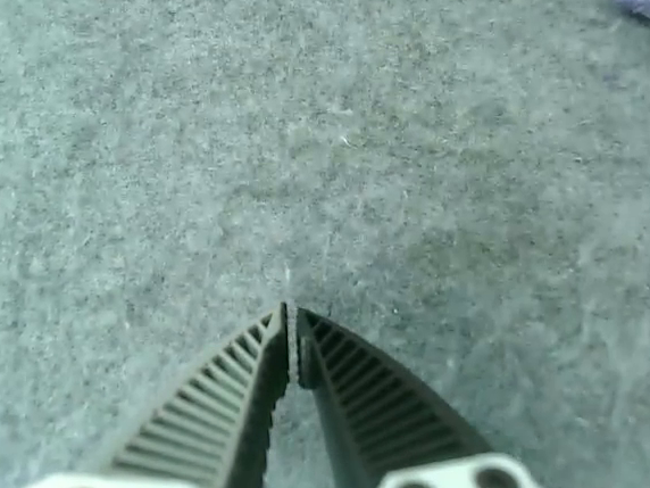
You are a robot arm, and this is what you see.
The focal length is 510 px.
Please compute the straight-line distance between the spot at column 578, row 230 and the spot at column 474, row 379. Give it in mm.
Answer:
63 millimetres
What's the distance between the spot at column 596, row 271 and the spot at column 497, row 139 in mm?
Answer:
57 millimetres
Less than 300 millimetres between the lens and the spot at column 578, row 230?
Answer:
yep
is the spot at column 596, row 271 further away than 300 millimetres from cam
Answer:
nope
